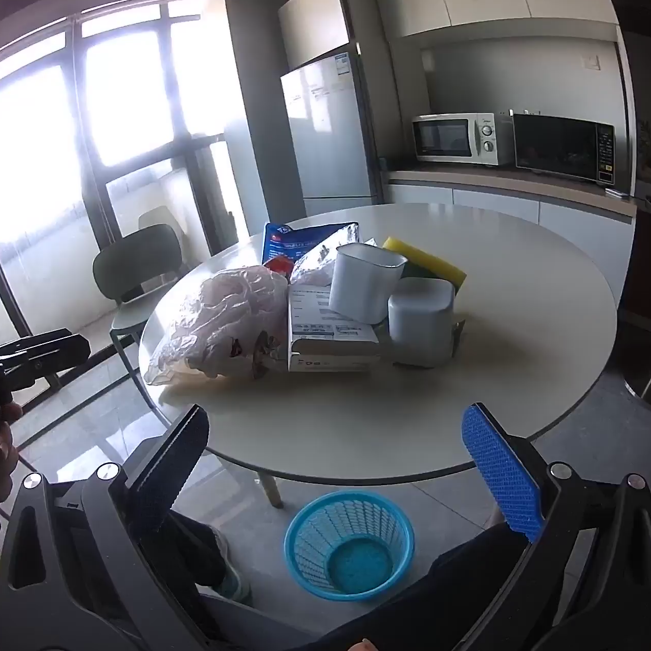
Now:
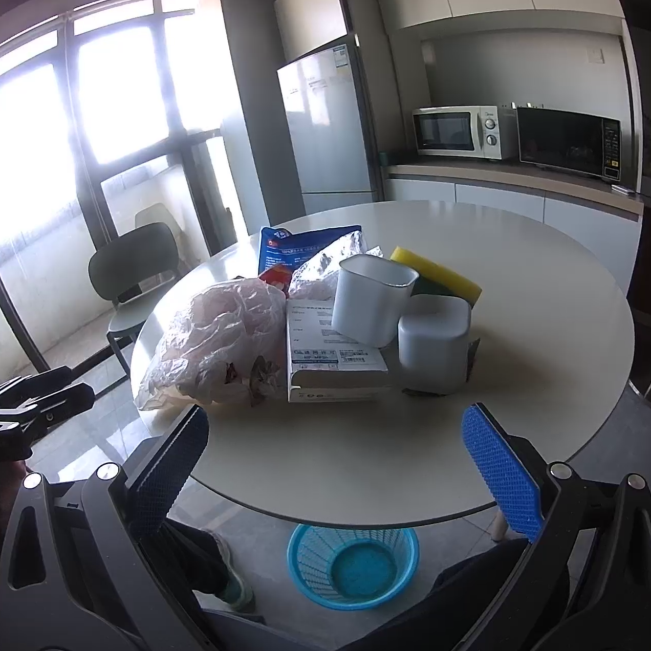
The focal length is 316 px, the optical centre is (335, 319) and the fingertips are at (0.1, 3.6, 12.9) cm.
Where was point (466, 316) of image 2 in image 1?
[450, 294]
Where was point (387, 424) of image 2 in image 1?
[379, 393]
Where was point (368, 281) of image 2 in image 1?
[360, 263]
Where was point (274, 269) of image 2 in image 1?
[277, 259]
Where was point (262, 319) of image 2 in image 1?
[266, 300]
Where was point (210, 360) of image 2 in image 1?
[217, 335]
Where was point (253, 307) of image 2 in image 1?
[258, 289]
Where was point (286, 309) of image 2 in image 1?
[288, 292]
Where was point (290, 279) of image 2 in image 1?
[292, 269]
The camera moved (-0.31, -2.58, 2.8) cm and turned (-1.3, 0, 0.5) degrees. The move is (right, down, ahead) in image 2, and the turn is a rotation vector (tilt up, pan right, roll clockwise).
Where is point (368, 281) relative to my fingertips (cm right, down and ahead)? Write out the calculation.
Match in image 1: (360, 263)
Lens distortion: small
With the camera's turn undone = (360, 263) rotated by (1.3, 0, -0.5) degrees = (360, 255)
Parallax in y = 255 − 281 = -26 px
Pixels from centre = 255 − 319 = -64 px
Depth = (focal length × move down − pixels from centre × move ahead) / parallax = (316 × (-2.58) − (-64) × 2.8) / (-26) = (-815.28 − (-179.2)) / (-26) = -636.08 / (-26) = 24.5 cm
Right of the camera = (x − centre x) × depth / focal length = (368 − 335) × 24.5 / 316 = 2.6 cm
Down from the camera = (y − centre y) × depth / focal length = (281 − 319) × 24.5 / 316 = -2.9 cm
Offset = (right, down, depth) − fingertips = (2.6, -2.9, 24.5) − (0.1, 3.6, 12.9) = (2.5, -6.5, 11.6) cm
Would closing now pinch that exact spot? no
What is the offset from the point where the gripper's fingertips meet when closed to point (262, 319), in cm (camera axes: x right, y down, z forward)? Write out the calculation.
Match in image 1: (266, 300)
Lens distortion: small
With the camera's turn undone = (266, 300) rotated by (1.3, 0, -0.5) degrees = (266, 293)
Parallax in y = 293 − 319 = -26 px
Pixels from centre = 293 − 319 = -26 px
Depth = (focal length × move down − pixels from centre × move ahead) / parallax = (316 × (-2.58) − (-26) × 2.8) / (-26) = (-815.28 − (-72.8)) / (-26) = -742.48 / (-26) = 28.6 cm
Right of the camera ≈ -6.7 cm
Down from the camera ≈ -0.1 cm
Offset = (right, down, depth) − fingertips = (-6.7, -0.1, 28.6) − (0.1, 3.6, 12.9) = (-6.8, -3.7, 15.7) cm
Would closing now pinch that exact spot? no
